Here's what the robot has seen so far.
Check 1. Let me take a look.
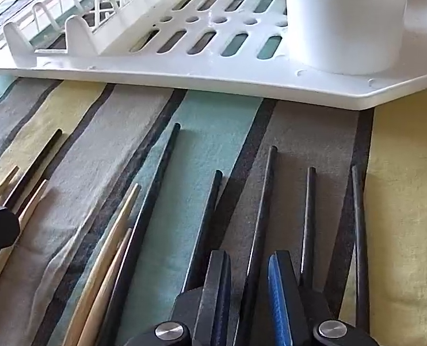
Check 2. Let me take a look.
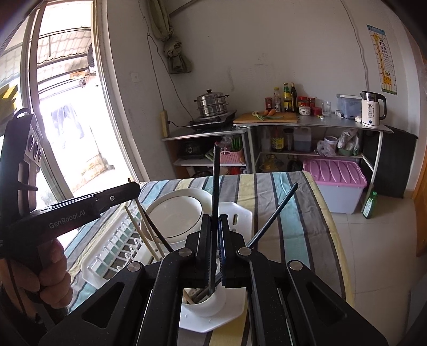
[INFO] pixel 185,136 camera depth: 1.244 m
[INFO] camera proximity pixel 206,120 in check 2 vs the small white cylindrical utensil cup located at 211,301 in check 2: the small white cylindrical utensil cup located at 211,301 in check 2
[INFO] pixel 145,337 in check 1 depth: 0.074 m
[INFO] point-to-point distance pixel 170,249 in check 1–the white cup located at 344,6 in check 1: 0.133 m
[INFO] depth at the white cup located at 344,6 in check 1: 0.143 m
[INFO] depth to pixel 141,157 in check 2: 1.197 m
